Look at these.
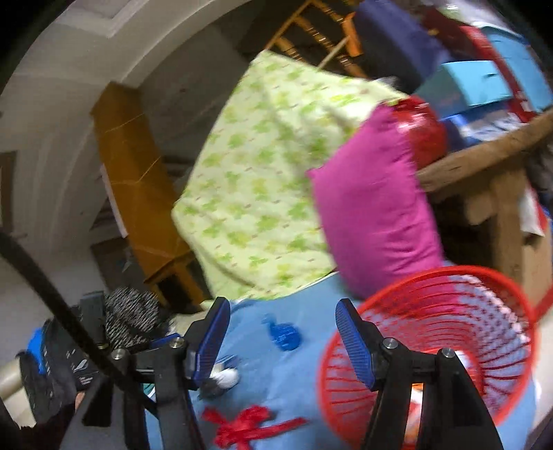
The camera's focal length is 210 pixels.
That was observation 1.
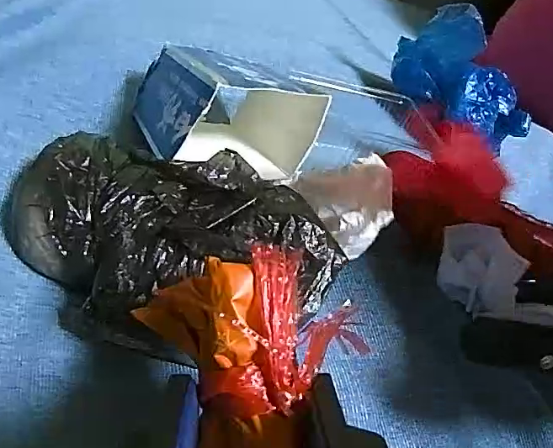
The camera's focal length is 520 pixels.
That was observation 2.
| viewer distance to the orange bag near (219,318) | 0.11 m |
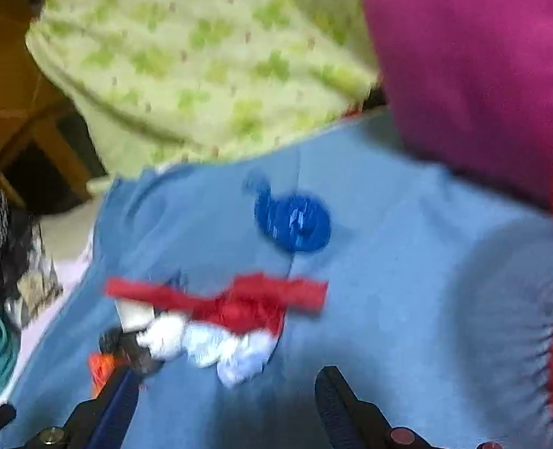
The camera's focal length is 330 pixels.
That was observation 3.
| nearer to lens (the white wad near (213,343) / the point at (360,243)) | the white wad near (213,343) |
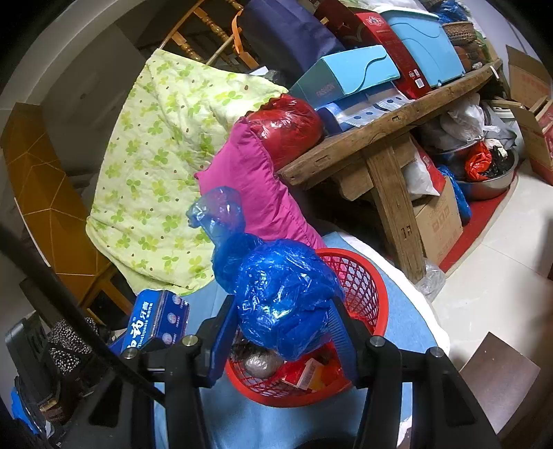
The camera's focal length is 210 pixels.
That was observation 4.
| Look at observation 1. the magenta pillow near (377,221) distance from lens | 0.31 m |
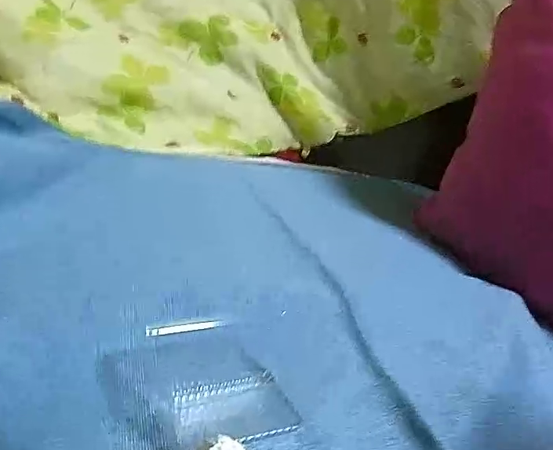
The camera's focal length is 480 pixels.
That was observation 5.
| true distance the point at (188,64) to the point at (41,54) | 0.23 m |
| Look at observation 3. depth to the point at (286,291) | 0.25 m |
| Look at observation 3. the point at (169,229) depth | 0.62 m |
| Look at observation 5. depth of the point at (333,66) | 0.81 m |
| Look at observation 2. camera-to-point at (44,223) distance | 0.17 m |
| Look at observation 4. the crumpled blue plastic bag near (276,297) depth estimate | 0.11 m |
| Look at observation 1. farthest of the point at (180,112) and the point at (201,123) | the point at (201,123) |
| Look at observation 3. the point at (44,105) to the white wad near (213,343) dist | 1.08 m |
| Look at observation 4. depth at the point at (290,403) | 0.17 m |
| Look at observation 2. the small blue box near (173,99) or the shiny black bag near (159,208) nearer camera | the shiny black bag |
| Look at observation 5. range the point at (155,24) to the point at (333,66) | 0.30 m |
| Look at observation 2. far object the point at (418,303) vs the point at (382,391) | the point at (418,303) |
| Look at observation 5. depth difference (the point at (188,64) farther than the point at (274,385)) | 0.50 m |
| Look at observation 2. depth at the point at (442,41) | 0.33 m |
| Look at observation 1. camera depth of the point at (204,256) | 1.33 m |
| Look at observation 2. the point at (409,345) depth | 0.21 m |
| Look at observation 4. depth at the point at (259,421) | 0.27 m |
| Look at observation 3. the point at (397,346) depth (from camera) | 0.24 m |
